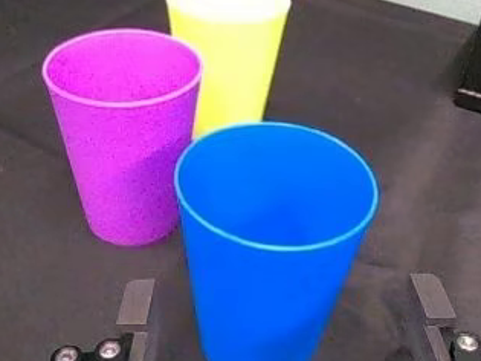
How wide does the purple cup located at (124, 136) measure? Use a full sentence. Measured across, the purple cup located at (124, 136) comes to 55 millimeters.
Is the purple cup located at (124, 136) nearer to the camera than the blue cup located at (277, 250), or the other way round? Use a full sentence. Of the blue cup located at (277, 250) and the purple cup located at (124, 136), nearest the camera position is the blue cup.
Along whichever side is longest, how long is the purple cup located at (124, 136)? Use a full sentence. Along its longest axis, the purple cup located at (124, 136) measures 93 millimeters.
